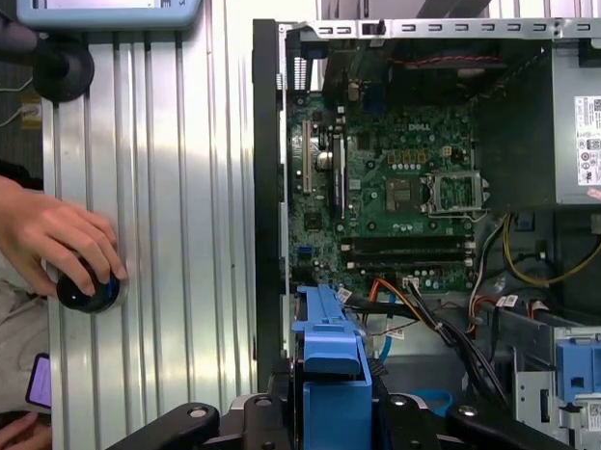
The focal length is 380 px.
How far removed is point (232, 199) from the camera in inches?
19.09

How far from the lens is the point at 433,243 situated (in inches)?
18.14

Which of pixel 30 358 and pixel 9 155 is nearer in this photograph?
pixel 30 358

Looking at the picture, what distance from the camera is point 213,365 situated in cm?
47.6

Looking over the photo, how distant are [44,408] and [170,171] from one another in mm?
464

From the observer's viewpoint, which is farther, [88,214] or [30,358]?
[30,358]

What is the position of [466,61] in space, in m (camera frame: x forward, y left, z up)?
(0.325, -0.141, 0.139)

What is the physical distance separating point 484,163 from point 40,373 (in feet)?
2.40

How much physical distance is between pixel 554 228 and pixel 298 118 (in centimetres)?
34.7

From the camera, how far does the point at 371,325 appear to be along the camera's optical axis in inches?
16.33

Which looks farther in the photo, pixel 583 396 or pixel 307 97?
pixel 307 97

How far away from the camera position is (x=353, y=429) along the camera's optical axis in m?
0.12

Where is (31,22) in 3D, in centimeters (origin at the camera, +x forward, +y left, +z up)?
(45.4, 32.1, 24.2)

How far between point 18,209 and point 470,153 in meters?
0.53

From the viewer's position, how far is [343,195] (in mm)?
404

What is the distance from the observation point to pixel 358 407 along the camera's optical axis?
11.8 cm

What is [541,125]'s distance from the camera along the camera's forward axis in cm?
34.5
